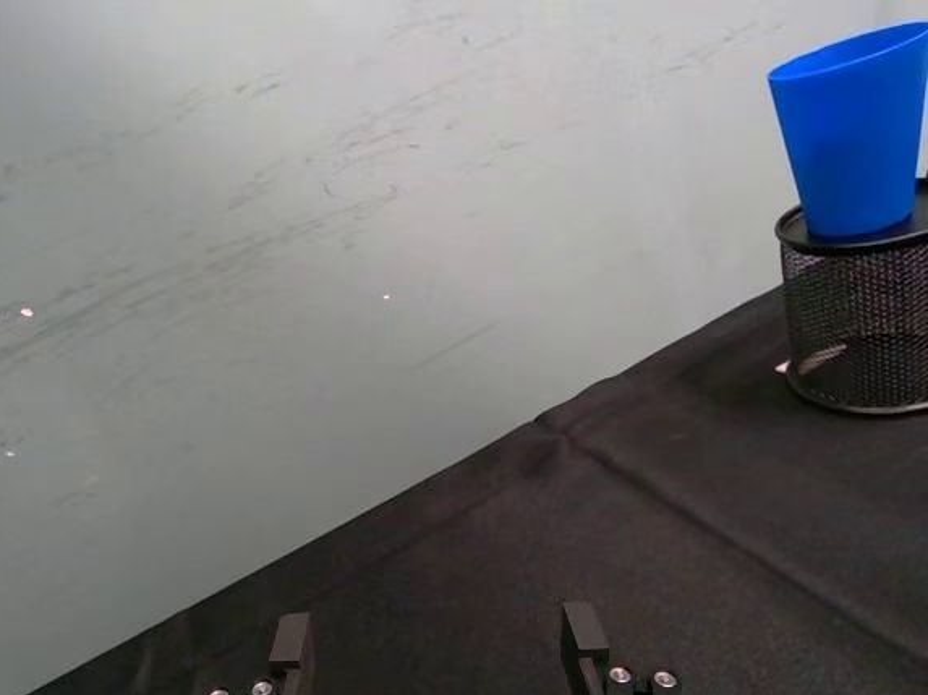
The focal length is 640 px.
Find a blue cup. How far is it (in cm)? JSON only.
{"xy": [851, 96], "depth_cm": 27.5}
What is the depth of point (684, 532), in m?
0.312
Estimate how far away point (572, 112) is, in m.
0.710
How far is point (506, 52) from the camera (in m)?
0.666
